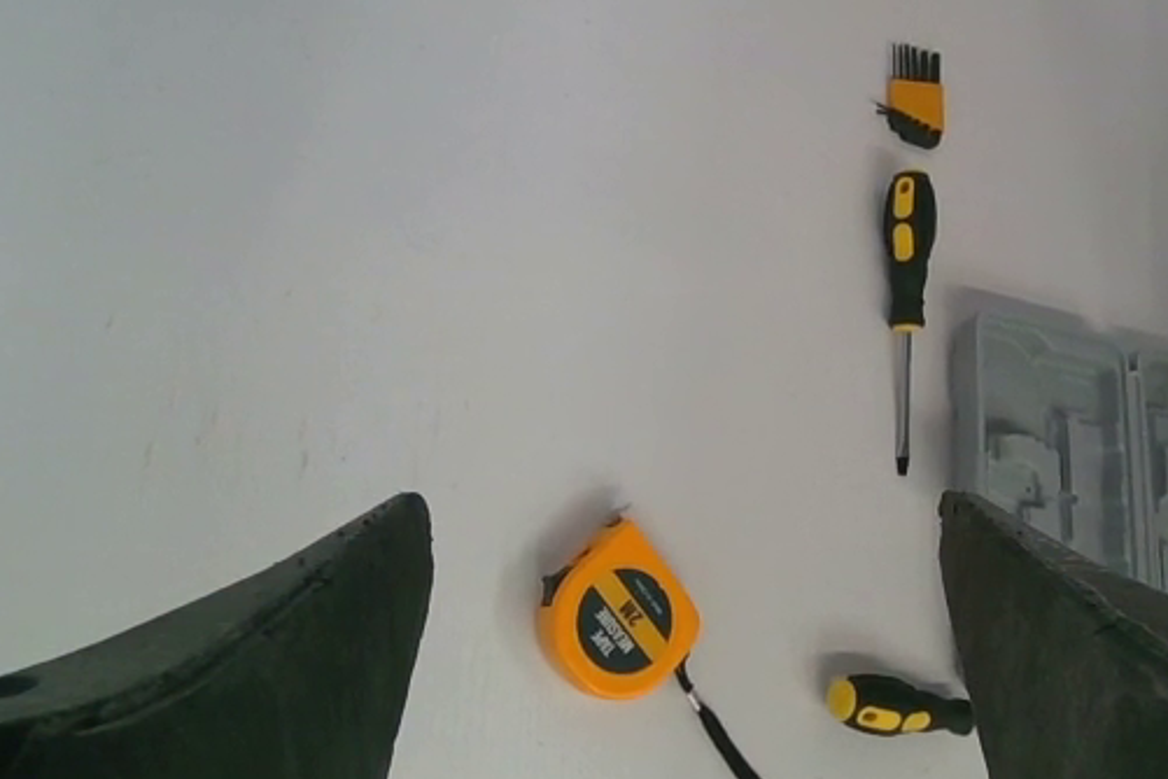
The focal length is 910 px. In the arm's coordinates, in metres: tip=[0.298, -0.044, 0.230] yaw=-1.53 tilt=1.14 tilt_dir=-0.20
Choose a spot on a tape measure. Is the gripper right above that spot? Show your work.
Tape measure: pixel (614, 607)
Going straight down, the gripper lands at: (418, 559)
Error right in the picture ≈ 0.072 m
Error up in the picture ≈ -0.019 m
Picture right, in the arm's axes = (cos(yaw), sin(yaw)) = (cos(-1.53), sin(-1.53)) = (0.041, -0.999)
Picture up, in the arm's axes = (-sin(yaw), cos(yaw)) = (0.999, 0.041)
Move = error right × picture right + error up × picture up = 0.072 × (0.041, -0.999) + (-0.019) × (0.999, 0.041) = (-0.016, -0.073) m
Goal = tip + move = (0.298, -0.044) + (-0.016, -0.073) = (0.282, -0.117) m
Length of the move = √((-0.016)² + (-0.073)²) = 0.075 m
Lined up (within 0.02 m)? 0.075 ≥ 0.02, so no
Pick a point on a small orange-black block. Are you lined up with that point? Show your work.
Small orange-black block: pixel (915, 94)
Going straight down, the gripper lands at: (418, 559)
Error right in the picture ≈ 0.252 m
Error up in the picture ≈ 0.253 m
Picture right, in the arm's axes = (cos(yaw), sin(yaw)) = (cos(-1.53), sin(-1.53)) = (0.041, -0.999)
Picture up, in the arm's axes = (-sin(yaw), cos(yaw)) = (0.999, 0.041)
Move = error right × picture right + error up × picture up = 0.252 × (0.041, -0.999) + 0.253 × (0.999, 0.041) = (0.263, -0.241) m
Goal = tip + move = (0.298, -0.044) + (0.263, -0.241) = (0.561, -0.285) m
Length of the move = √(0.263² + (-0.241)²) = 0.357 m
Lined up (within 0.02 m)? 0.357 ≥ 0.02, so no
